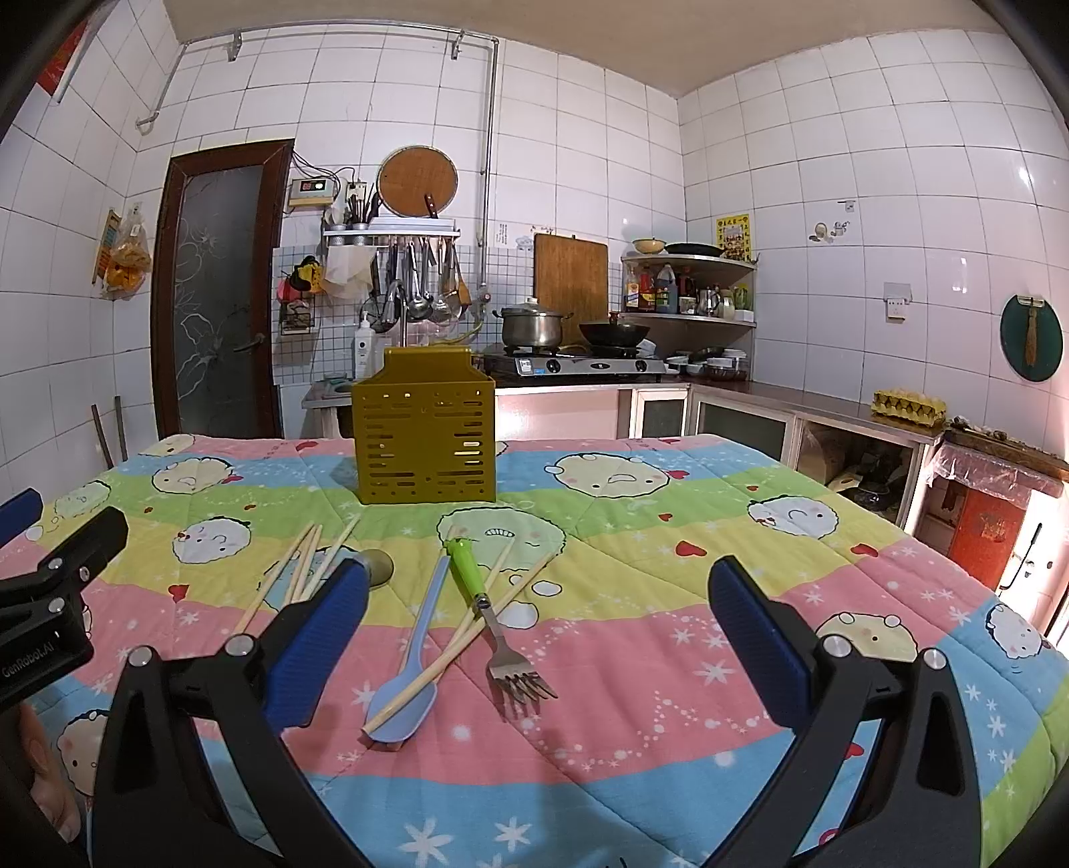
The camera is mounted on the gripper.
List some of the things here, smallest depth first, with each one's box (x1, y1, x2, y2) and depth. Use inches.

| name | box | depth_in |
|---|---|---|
| blue plastic spoon | [365, 555, 450, 743] | 5.9 |
| green handled fork | [445, 538, 558, 704] | 7.7 |
| yellow utensil holder | [351, 347, 496, 504] | 16.3 |
| round wooden cutting board | [377, 146, 458, 217] | 59.4 |
| stainless steel pot | [492, 298, 572, 349] | 61.1 |
| gas stove | [483, 353, 669, 382] | 62.1 |
| metal spoon | [406, 242, 432, 321] | 63.3 |
| metal spoon | [440, 240, 463, 318] | 66.3 |
| metal spoon | [424, 244, 452, 324] | 66.4 |
| black wok | [579, 320, 650, 348] | 66.9 |
| stainless steel pot | [696, 288, 720, 317] | 75.2 |
| rectangular wooden cutting board | [534, 234, 608, 345] | 77.9 |

